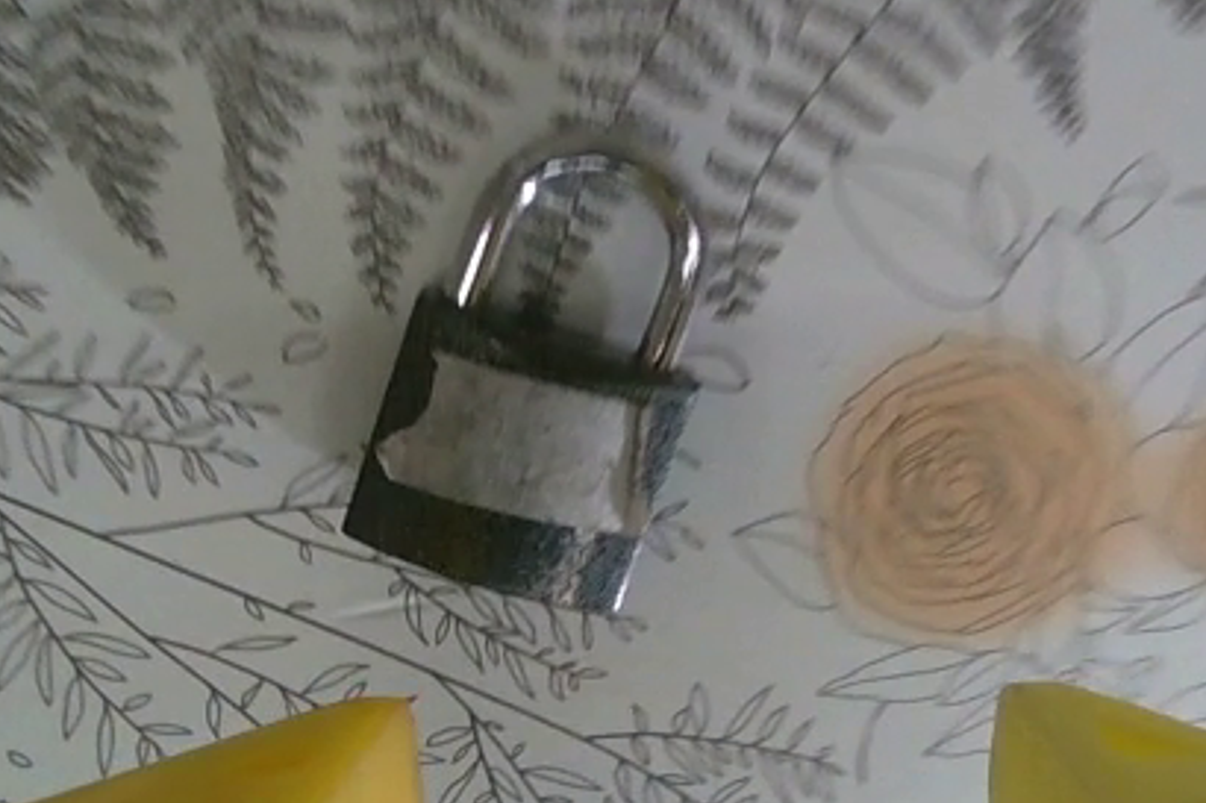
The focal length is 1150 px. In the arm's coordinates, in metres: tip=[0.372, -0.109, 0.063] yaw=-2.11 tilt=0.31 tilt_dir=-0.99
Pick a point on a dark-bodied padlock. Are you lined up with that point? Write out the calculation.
Dark-bodied padlock: at (522, 445)
Where the gripper would land: (652, 546)
Error right in the picture: about -0.015 m
Error up in the picture: about 0.017 m
Picture right, in the arm's axes = (cos(yaw), sin(yaw)) = (cos(-2.11), sin(-2.11)) = (-0.513, -0.858)
Picture up, in the arm's axes = (-sin(yaw), cos(yaw)) = (0.858, -0.513)
Move = error right * picture right + error up * picture up = -0.015 * (-0.513, -0.858) + 0.017 * (0.858, -0.513) = (0.022, 0.004) m
Target = tip + move = (0.372, -0.109) + (0.022, 0.004) = (0.394, -0.105) m
Distance to move = sqrt(0.022^2 + 0.004^2) = 0.022 m
Lined up (within 0.02 m)? 0.022 >= 0.02, so no
